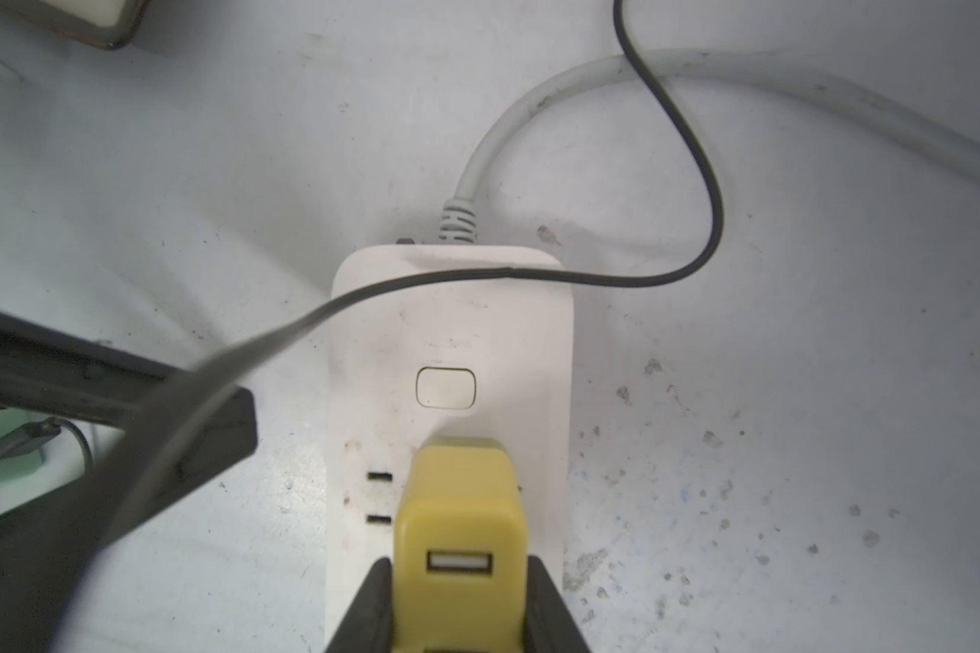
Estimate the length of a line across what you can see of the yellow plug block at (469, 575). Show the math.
Physical size ≈ 2.5 cm
Opposite edges: (393, 574), (525, 577)
Size in the image = √((525 − 393)² + (577 − 574)²) = 132 px
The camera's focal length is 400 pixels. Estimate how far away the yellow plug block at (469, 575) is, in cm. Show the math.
Distance from the camera = focal length × physical size / size in the image = 400 × 2.5 / 132 = 7.6 cm
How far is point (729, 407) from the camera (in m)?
0.137
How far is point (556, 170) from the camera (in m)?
0.139
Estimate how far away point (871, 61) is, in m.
0.129
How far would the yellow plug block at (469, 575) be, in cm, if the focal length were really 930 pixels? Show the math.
Distance from the camera = focal length × physical size / size in the image = 930 × 2.5 / 132 = 17.6 cm
